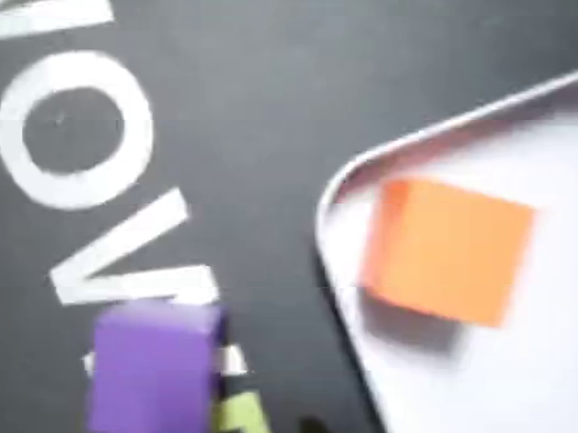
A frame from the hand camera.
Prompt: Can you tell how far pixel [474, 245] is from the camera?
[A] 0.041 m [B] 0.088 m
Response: B

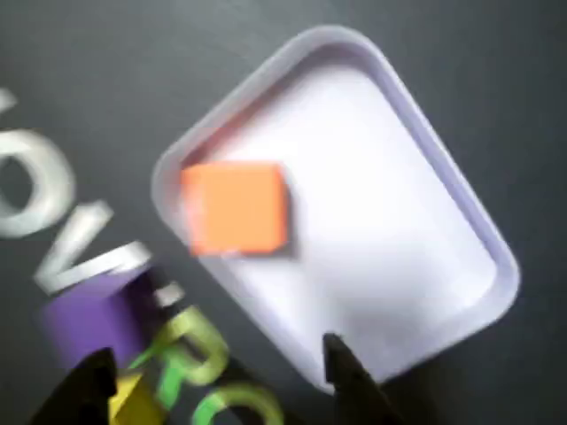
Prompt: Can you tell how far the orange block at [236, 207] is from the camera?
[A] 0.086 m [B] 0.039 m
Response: A

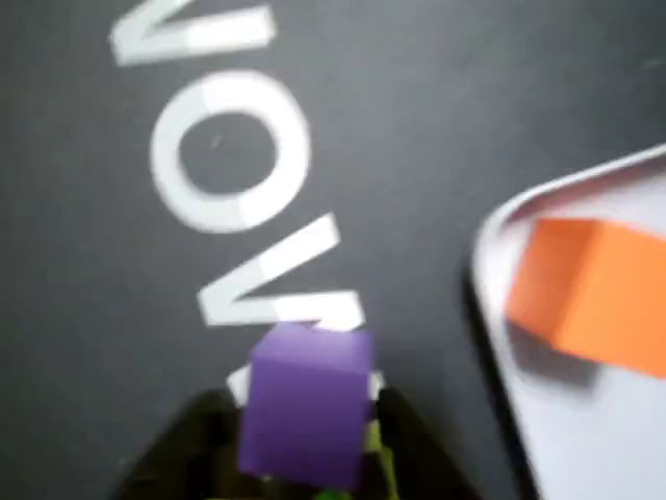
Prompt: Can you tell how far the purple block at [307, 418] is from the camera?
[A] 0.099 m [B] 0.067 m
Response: B

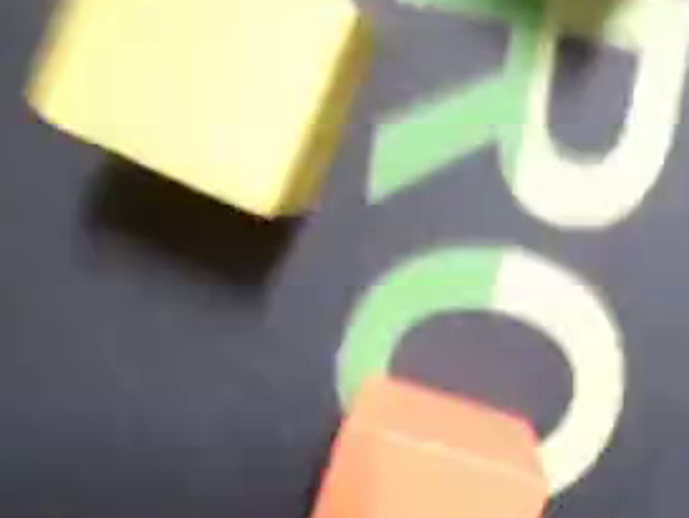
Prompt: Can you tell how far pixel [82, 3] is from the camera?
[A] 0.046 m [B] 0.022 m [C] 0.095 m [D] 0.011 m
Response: C

